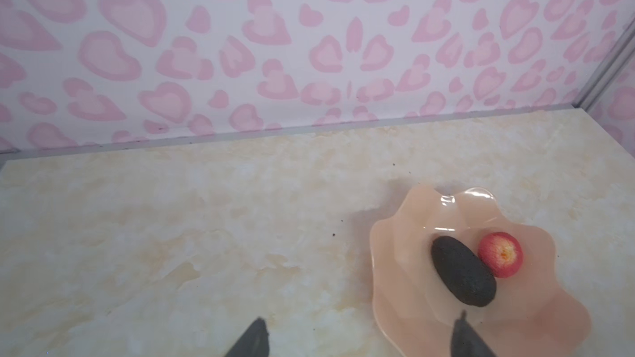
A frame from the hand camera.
If this image were displayed normally, would the avocado show up on the right or left half?
(A) left
(B) right
B
Do you disagree or agree: the gripper isn't to the right of the avocado in the wrist camera image.
(A) disagree
(B) agree
B
If this photo were rotated 360 degrees, which side would the small round red-yellow fruit located at (x=501, y=253) be on, right or left?
(A) right
(B) left
A
If I push the small round red-yellow fruit located at (x=501, y=253) from its left side, will it move away from the centre or toward the centre of the photo?
(A) toward the centre
(B) away from the centre
B
